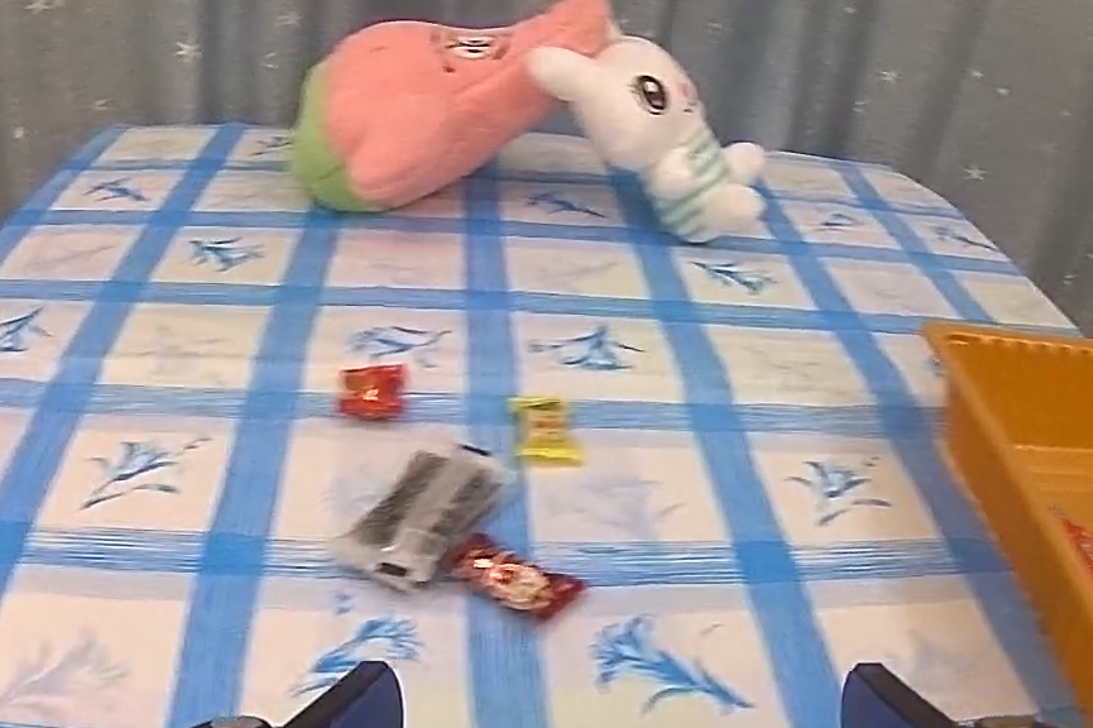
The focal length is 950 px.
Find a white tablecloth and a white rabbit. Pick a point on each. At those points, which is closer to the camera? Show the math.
White tablecloth: pixel (247, 662), depth ≈ 33.5 cm
White rabbit: pixel (664, 125), depth ≈ 61.2 cm
Compare the depths: 33.5 < 61.2
Closer: white tablecloth
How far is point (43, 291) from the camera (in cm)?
51.1
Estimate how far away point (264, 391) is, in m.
0.468
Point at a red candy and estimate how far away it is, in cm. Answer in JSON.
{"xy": [373, 391], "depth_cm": 46.0}
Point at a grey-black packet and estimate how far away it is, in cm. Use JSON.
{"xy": [426, 511], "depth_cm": 38.8}
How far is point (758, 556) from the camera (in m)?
0.430
